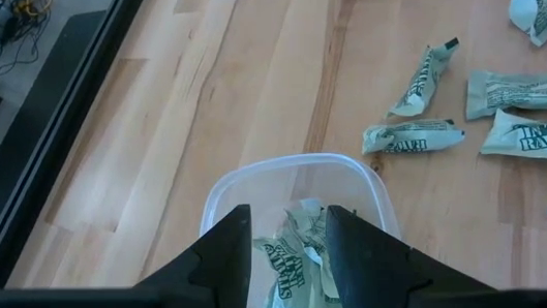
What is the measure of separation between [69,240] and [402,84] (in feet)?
0.916

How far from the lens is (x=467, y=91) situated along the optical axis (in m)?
0.199

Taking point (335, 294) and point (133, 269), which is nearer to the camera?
point (335, 294)

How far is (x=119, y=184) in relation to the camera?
27.0cm

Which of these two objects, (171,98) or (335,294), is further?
(171,98)

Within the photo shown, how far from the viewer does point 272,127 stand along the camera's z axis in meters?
0.238

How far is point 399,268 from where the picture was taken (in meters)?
0.066

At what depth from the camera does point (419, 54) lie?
0.220 metres

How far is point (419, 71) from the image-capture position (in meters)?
0.201

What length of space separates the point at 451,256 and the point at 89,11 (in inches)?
97.82

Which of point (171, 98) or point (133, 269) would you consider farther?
point (171, 98)

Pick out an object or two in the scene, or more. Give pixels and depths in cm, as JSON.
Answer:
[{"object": "bins", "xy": [293, 180], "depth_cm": 21.7}]

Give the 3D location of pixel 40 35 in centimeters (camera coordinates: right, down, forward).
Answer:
(-158.7, -80.8, 221.3)

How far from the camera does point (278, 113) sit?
0.241 m

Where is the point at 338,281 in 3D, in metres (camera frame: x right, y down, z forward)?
(0.018, 0.036, 0.094)

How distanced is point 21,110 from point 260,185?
2.312 meters

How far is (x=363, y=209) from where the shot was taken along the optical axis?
0.190 meters
